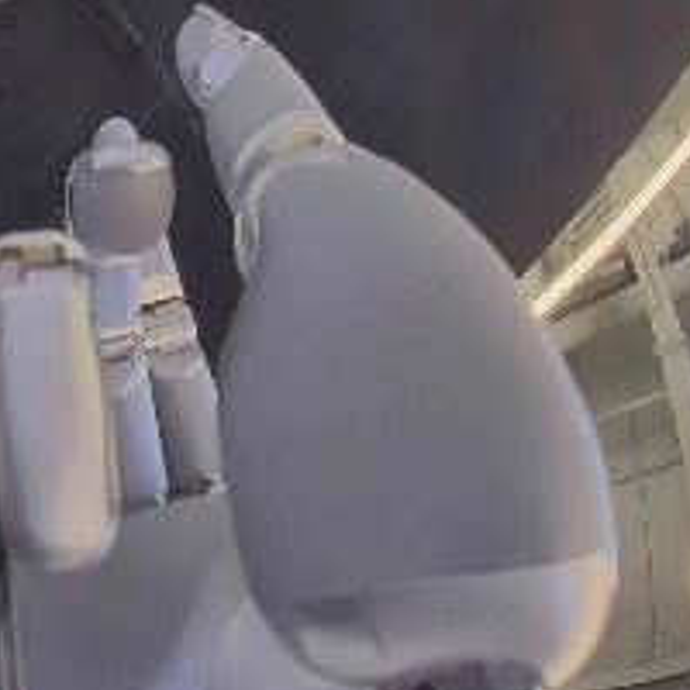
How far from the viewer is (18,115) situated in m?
0.67

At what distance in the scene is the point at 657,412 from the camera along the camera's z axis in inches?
110.69

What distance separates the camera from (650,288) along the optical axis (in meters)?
2.68

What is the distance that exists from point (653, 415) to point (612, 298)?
68.5cm

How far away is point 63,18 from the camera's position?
0.77m

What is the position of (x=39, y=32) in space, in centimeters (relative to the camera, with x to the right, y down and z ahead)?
(-62.5, -50.2, 72.4)

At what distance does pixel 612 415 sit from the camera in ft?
9.50

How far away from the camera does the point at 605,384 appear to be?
9.599ft

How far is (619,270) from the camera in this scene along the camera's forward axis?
9.230 ft

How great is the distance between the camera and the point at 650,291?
8.788 ft

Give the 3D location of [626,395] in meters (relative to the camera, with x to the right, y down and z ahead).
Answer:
(1.845, 0.333, 2.858)

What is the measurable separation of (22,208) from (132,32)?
0.40 m

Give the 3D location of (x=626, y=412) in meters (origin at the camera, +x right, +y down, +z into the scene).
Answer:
(1.856, 0.424, 2.874)

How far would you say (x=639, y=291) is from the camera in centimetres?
277.9
